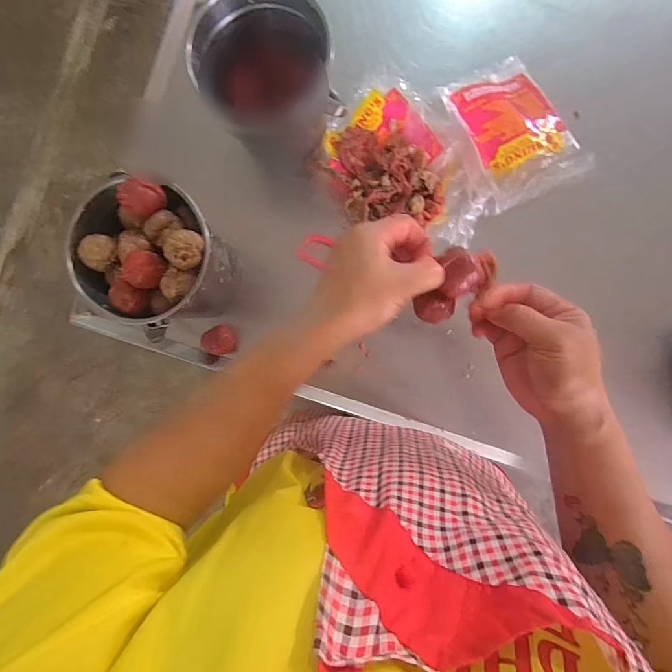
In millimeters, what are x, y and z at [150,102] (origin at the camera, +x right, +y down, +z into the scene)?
(-232, -294, 482)

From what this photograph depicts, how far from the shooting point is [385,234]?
0.27 metres

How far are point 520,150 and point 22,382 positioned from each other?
62.60 inches

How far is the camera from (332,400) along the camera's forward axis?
0.45 meters

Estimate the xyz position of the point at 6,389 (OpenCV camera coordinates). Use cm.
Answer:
(-112.3, 18.1, 131.1)

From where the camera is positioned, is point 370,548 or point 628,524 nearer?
point 370,548

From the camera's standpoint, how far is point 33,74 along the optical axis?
51.65 inches

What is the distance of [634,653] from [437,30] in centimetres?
61.4

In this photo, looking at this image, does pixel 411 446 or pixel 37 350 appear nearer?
pixel 411 446

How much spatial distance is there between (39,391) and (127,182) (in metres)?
1.31

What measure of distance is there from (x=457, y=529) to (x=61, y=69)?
1827 millimetres

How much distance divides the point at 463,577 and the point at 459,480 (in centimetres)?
8.7

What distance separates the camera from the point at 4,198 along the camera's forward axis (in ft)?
4.51

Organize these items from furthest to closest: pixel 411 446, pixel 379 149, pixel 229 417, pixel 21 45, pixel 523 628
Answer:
1. pixel 21 45
2. pixel 379 149
3. pixel 411 446
4. pixel 229 417
5. pixel 523 628

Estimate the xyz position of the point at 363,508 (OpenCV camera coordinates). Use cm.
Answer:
(1.8, 11.1, 24.5)

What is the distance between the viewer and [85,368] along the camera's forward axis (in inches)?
51.87

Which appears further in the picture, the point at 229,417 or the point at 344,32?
the point at 344,32

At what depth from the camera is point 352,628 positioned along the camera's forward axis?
173mm

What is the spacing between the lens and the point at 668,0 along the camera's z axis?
0.46 m

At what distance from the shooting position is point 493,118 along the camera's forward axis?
42.3cm

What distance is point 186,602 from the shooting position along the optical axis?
7.40 inches

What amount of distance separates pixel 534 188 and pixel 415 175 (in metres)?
0.14

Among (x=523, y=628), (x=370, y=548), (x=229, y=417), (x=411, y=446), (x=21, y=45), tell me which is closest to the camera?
(x=523, y=628)
